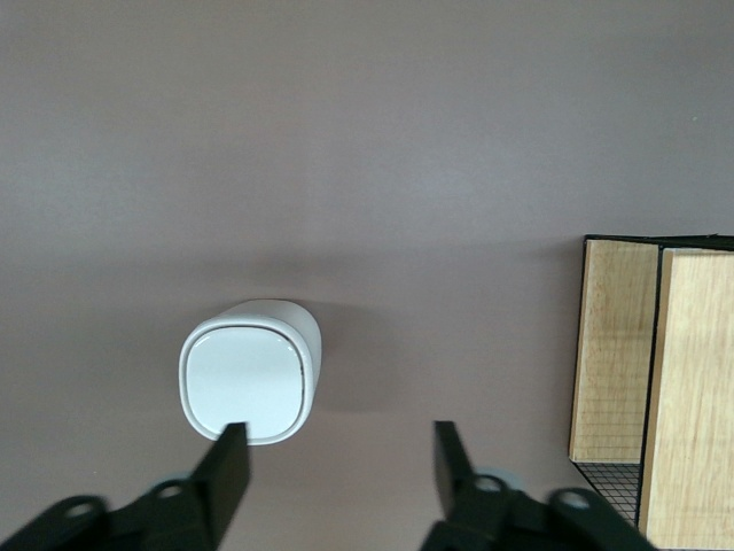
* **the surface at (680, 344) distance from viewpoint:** 40 cm.
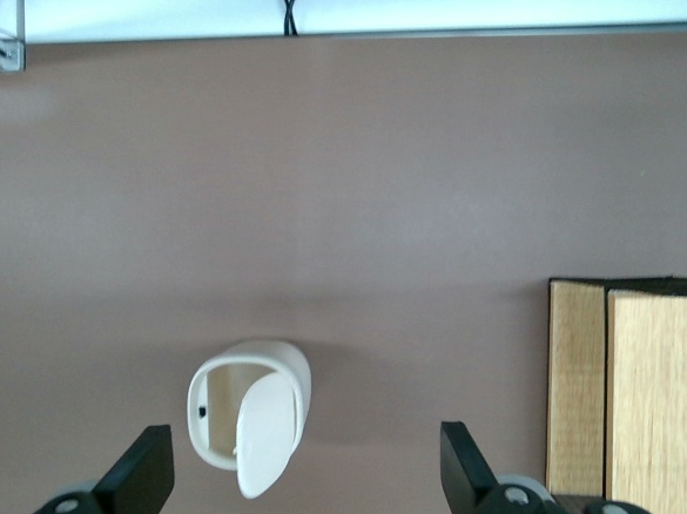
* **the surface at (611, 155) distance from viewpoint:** 62 cm.
